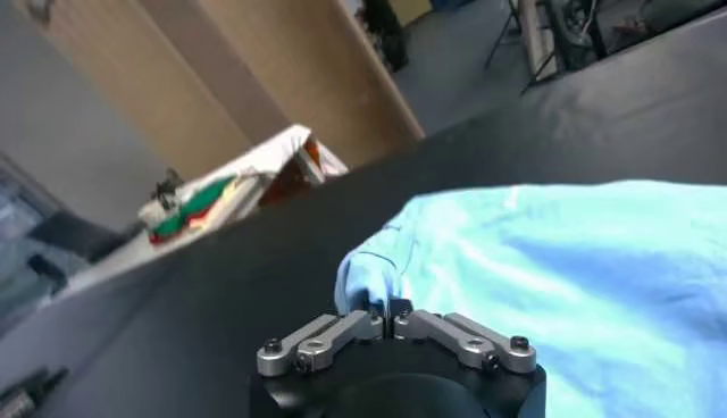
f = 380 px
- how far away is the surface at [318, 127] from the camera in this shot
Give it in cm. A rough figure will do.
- Roughly 195 centimetres.
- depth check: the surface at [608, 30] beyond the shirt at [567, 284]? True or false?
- true
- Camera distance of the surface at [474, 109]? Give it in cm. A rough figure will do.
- It's 257 centimetres away.
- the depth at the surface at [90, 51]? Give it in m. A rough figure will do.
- The surface at [90, 51] sits about 1.98 metres away.
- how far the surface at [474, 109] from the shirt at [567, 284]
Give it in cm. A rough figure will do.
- Roughly 254 centimetres in a straight line.
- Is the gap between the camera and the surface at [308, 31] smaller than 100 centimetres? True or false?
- false
